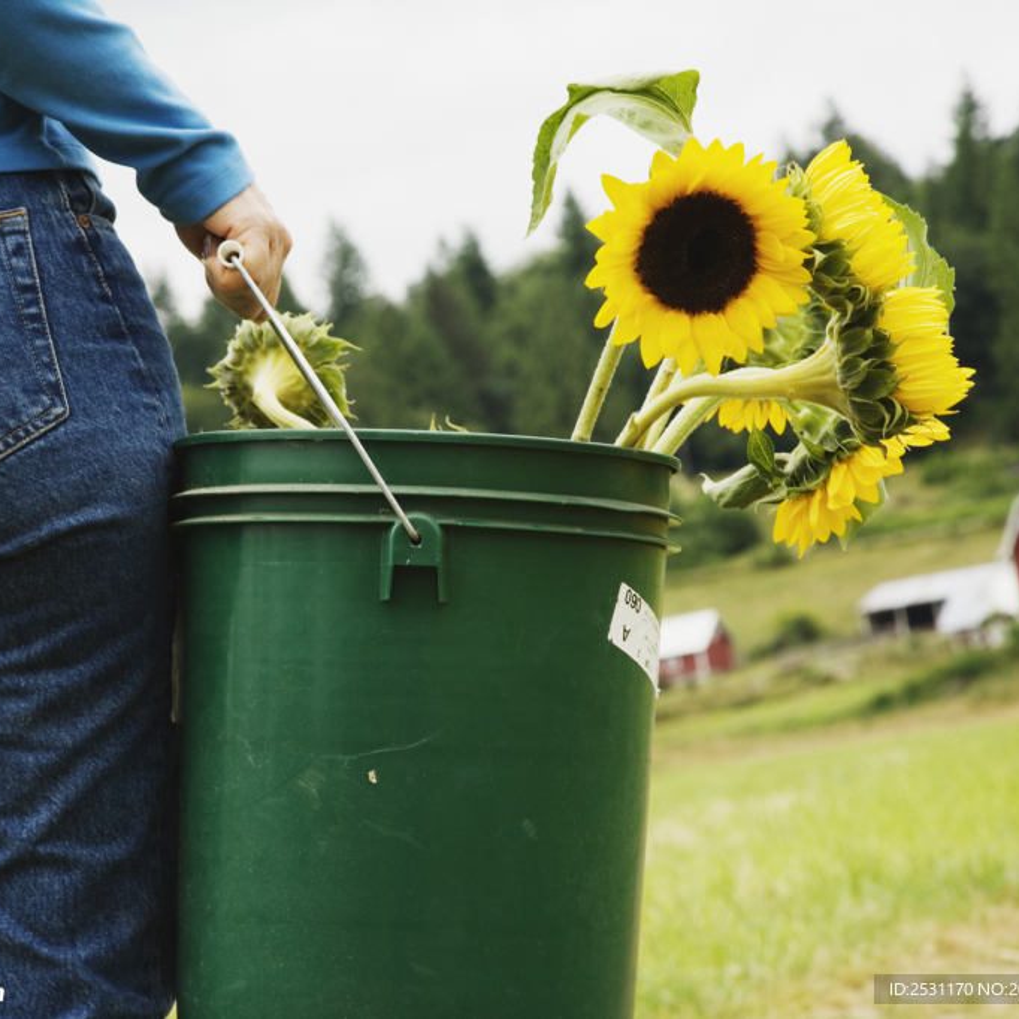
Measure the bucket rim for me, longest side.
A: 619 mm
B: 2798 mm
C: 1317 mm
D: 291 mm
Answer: D
